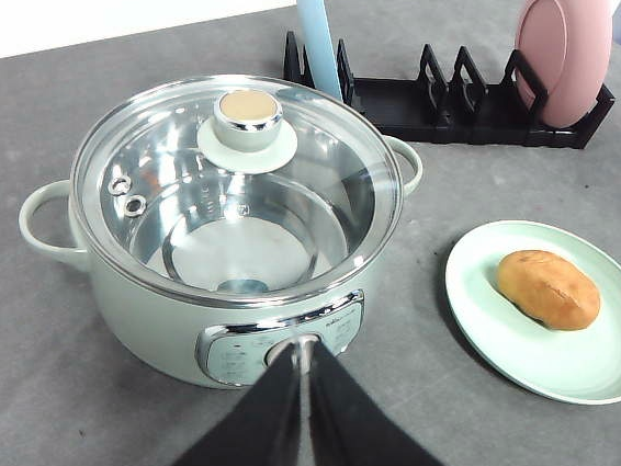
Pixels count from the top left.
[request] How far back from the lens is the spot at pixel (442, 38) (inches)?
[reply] about 33.5 inches
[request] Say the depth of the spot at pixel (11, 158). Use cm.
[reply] about 55.5 centimeters
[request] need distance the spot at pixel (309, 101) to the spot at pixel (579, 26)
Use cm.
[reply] about 31.9 centimeters
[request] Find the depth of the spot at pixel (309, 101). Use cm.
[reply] about 45.0 centimeters
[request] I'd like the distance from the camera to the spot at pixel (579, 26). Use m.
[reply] about 0.537 meters
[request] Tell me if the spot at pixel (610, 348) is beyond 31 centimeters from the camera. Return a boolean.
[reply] true
